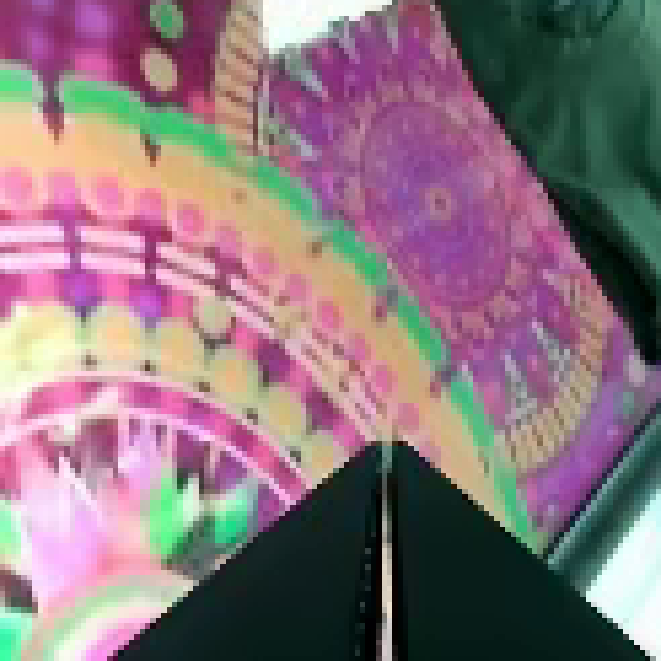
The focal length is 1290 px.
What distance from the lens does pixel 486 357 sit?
0.83 metres

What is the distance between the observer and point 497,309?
846 millimetres

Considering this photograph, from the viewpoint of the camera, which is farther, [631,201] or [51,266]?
[631,201]

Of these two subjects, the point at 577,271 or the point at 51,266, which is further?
the point at 577,271

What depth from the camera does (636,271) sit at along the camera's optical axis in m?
0.90

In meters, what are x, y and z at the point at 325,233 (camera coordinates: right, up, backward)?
(-0.003, 0.056, -0.752)

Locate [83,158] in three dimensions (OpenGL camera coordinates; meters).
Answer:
(-0.123, 0.086, -0.645)

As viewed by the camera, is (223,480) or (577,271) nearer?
(223,480)

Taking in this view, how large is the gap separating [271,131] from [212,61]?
52 mm

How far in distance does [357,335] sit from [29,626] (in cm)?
26.6

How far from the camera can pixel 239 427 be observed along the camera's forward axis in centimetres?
67.4

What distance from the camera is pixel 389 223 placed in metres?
0.79

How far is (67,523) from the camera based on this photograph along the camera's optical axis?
23.27 inches

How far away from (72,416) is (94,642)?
103mm

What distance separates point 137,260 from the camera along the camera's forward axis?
0.65 meters

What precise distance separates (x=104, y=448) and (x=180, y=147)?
0.17 metres

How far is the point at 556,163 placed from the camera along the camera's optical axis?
2.922 ft

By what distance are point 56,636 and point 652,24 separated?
1.974ft

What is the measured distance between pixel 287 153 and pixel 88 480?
0.24 meters

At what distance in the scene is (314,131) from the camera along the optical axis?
2.514 feet

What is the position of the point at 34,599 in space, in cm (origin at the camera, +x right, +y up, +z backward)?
(-12.9, -11.7, -57.1)
